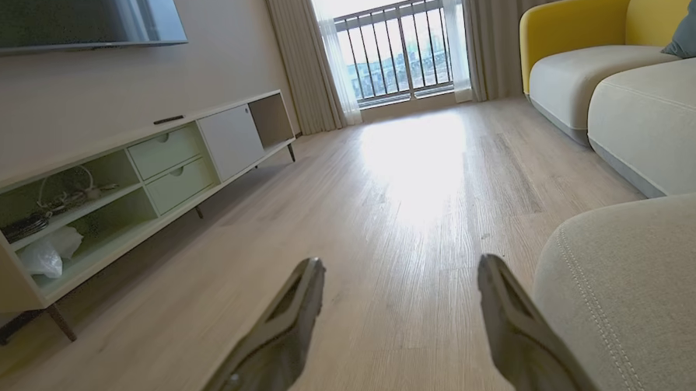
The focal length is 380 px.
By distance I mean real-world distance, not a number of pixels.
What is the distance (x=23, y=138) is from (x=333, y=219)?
1.15 meters

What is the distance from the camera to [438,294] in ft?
3.17

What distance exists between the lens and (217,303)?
123.4cm

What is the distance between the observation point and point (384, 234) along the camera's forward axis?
4.504 ft

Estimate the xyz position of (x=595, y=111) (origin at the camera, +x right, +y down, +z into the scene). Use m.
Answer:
(0.935, -0.320, 1.367)

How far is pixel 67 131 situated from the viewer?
1.67 meters

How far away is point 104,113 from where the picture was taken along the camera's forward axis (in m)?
1.85

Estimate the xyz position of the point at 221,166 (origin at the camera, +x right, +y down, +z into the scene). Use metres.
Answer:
(-0.611, -0.138, 1.984)

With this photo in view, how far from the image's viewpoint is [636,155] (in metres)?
1.06

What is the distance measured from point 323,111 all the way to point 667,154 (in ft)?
10.14

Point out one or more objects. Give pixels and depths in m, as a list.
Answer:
- seat [678,329]: 0.264 m
- long low TV cabinet [103,190]: 1.545 m

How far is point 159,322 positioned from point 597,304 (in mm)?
1225

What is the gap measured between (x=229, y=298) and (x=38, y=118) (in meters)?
1.05

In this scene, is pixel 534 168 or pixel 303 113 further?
pixel 303 113

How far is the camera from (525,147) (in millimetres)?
1867

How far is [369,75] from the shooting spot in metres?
3.74

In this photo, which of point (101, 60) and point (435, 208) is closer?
point (435, 208)

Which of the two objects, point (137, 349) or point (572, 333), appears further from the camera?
point (137, 349)
